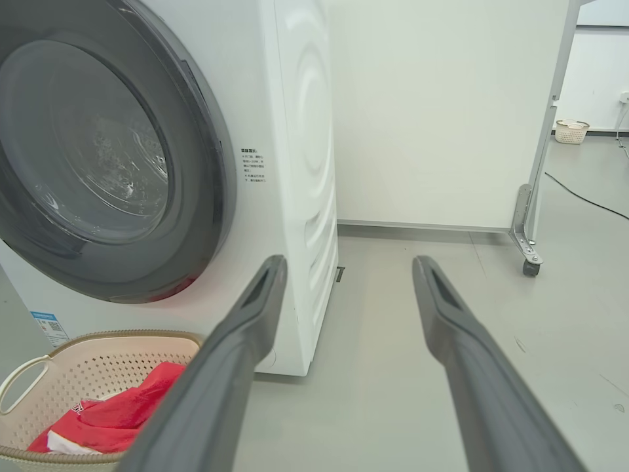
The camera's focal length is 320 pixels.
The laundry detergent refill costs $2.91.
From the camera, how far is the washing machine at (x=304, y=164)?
Approx. 507 mm
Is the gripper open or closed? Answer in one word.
Open
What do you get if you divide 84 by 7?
Dividing 84 by 7 gives 12.
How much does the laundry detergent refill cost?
It costs $2.91.
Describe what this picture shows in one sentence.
A gripper's two grey fingers point into a room with a white front-loading washing machine, a basket holding red and white fabric, and a white board on a wheeled stand.
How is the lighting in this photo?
The scene is brightly and fairly evenly lit.
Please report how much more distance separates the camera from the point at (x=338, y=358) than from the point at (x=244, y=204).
Approx. 195 mm
